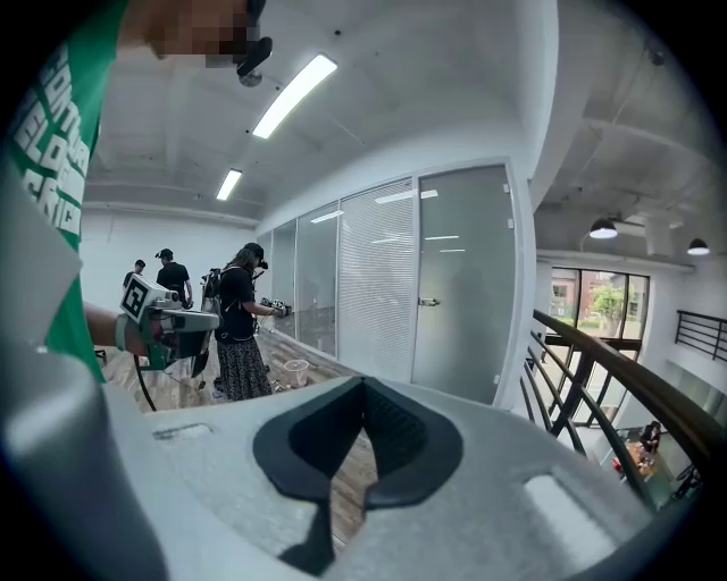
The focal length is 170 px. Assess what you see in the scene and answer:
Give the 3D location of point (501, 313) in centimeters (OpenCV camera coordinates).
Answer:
(108.7, 18.8, 116.8)

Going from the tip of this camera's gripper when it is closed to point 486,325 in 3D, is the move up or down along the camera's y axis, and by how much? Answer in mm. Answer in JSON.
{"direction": "down", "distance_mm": 236}

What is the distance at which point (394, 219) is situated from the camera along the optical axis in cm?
167.9

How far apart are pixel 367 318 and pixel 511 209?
1743 mm

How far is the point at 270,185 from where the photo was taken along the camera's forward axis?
3.348 metres

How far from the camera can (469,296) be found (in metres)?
1.326

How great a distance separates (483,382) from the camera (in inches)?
48.84

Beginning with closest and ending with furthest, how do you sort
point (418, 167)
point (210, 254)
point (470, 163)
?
point (470, 163)
point (418, 167)
point (210, 254)

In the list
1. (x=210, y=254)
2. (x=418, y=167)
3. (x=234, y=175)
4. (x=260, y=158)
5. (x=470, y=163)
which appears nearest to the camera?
(x=470, y=163)

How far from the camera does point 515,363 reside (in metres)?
1.055

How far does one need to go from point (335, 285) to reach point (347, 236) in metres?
0.637

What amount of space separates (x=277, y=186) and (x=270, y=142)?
3.986 feet

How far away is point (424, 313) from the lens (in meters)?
1.574

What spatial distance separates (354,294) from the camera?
6.632ft

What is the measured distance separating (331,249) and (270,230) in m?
2.094

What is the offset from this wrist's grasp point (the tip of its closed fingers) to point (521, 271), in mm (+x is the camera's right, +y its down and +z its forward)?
(1182, -194, 926)

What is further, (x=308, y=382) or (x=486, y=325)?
(x=308, y=382)

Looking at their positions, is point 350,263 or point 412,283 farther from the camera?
point 350,263

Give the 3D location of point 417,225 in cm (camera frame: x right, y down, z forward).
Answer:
(48.6, -62.2, 154.0)

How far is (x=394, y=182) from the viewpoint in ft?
5.390

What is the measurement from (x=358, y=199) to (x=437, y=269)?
126.8 cm

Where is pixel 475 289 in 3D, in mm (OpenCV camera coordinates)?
(909, -4, 1294)

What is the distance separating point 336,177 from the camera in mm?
2134

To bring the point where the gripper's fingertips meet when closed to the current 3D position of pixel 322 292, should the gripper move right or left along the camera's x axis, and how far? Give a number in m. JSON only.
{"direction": "left", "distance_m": 0.614}

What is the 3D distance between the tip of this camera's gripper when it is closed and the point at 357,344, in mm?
2024

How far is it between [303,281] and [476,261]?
2327 mm

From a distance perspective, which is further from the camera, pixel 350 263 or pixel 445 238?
pixel 350 263
